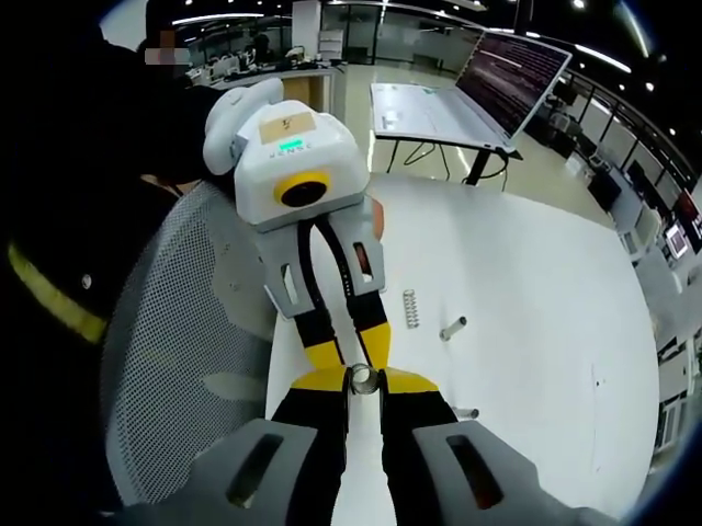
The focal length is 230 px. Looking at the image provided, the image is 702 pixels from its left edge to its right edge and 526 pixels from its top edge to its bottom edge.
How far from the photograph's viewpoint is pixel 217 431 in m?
0.181

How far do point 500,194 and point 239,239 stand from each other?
0.560m

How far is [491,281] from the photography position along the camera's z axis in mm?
341

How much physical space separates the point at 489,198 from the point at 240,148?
0.524 metres

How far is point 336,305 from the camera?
306 mm

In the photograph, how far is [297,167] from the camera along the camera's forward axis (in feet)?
0.285

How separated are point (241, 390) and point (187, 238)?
199 millimetres

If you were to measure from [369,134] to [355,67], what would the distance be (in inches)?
152.96

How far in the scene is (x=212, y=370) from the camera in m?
0.205

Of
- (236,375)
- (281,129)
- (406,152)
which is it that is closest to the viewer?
(281,129)

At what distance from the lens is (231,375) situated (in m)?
0.232

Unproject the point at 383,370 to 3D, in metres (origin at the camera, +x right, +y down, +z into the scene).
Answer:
(0.012, 0.053, 0.110)

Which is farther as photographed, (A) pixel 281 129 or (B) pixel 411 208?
(B) pixel 411 208

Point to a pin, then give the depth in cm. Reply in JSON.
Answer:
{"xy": [454, 326], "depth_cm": 25.1}

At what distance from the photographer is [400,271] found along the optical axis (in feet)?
1.119

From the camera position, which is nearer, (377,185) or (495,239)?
(495,239)

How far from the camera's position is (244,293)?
0.268 m

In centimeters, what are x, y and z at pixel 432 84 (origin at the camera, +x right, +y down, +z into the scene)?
(148.4, -372.9, 349.9)
